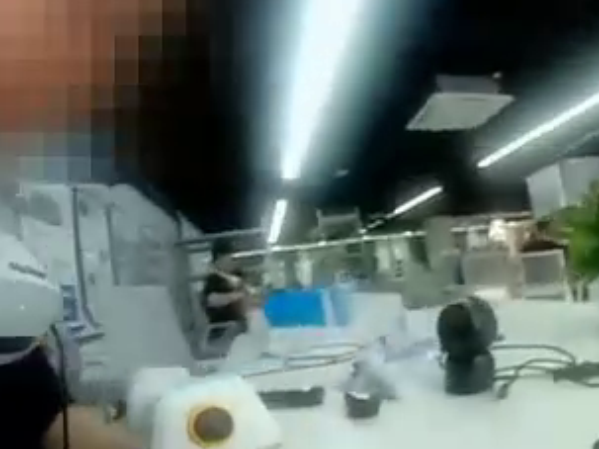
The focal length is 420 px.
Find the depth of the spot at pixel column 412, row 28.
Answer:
The camera is 301.0 cm from the spot at pixel column 412, row 28.
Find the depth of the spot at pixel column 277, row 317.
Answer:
The camera is 150.9 cm from the spot at pixel column 277, row 317.
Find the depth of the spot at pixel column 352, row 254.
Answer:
The camera is 568.2 cm from the spot at pixel column 352, row 254.
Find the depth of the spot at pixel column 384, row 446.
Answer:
The camera is 40.8 cm from the spot at pixel column 384, row 446.
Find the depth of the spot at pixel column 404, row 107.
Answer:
The camera is 430.8 cm from the spot at pixel column 404, row 107.
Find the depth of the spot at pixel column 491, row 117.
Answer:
The camera is 437.0 cm from the spot at pixel column 491, row 117.
